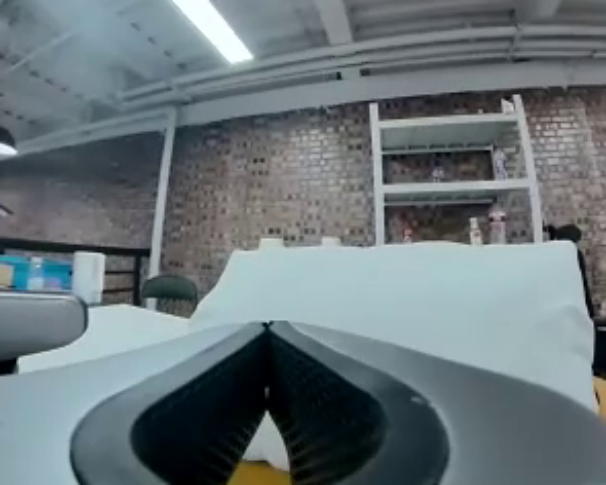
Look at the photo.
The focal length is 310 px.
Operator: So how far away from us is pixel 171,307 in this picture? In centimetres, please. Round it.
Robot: Approx. 302 centimetres
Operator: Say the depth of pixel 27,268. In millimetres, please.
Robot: Approx. 1036 millimetres
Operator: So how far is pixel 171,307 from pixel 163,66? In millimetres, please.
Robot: Approx. 2531 millimetres
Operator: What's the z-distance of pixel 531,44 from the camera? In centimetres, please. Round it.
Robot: Approx. 183 centimetres
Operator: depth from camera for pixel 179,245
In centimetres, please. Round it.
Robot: Approx. 303 centimetres
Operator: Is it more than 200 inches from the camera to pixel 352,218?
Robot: No
